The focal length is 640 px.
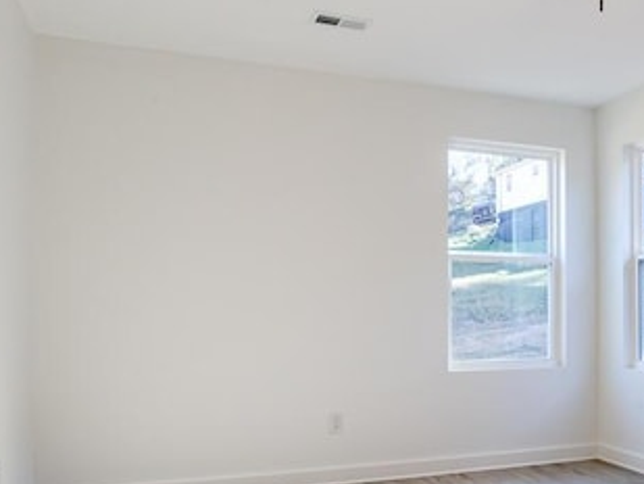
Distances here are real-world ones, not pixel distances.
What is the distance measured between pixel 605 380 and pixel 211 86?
3.21 metres

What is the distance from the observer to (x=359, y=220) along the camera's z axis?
401 centimetres

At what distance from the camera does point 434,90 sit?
4.22 metres

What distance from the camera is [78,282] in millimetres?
3608

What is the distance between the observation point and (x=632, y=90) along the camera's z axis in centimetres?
410

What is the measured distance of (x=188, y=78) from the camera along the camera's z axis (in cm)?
385

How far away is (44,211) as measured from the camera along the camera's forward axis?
3.61 metres

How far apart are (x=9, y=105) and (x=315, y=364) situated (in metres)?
2.01

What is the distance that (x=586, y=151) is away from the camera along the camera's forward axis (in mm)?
4463

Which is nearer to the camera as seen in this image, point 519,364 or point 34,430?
point 34,430

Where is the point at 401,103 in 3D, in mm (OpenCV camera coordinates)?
(522, -870, 4150)

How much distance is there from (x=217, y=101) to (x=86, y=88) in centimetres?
68

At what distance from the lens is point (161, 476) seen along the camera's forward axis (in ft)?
11.8

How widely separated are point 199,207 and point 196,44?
87 cm

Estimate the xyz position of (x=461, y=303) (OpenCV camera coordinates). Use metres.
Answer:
(0.94, 0.41, 4.19)

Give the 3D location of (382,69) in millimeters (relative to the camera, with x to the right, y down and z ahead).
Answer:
(384, -1022, 3962)

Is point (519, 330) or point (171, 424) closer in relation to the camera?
point (171, 424)

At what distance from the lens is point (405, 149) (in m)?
4.13

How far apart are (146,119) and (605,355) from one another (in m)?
3.31

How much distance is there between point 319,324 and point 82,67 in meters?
1.89
